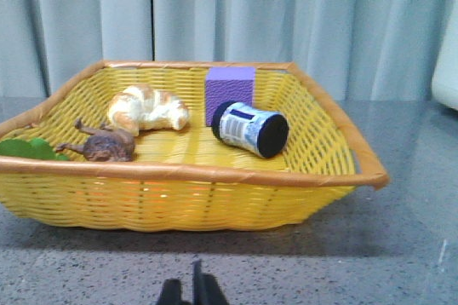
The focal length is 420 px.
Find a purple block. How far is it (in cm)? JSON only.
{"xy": [226, 83], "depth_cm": 50.8}
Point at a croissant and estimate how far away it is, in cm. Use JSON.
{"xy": [140, 106], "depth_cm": 50.2}
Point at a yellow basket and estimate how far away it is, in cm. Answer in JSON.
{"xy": [186, 181], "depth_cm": 25.7}
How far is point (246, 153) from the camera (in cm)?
45.7
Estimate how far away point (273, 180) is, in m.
0.252
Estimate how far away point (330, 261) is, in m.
0.284
